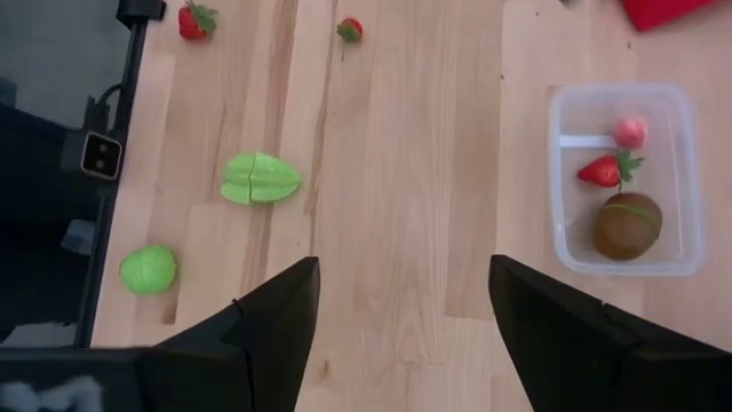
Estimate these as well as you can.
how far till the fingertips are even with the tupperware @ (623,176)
24 cm.
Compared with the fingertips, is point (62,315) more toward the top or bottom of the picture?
Bottom.
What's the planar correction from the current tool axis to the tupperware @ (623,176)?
23 cm to the right, then 4 cm down.
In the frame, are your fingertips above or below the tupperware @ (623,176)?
Below.
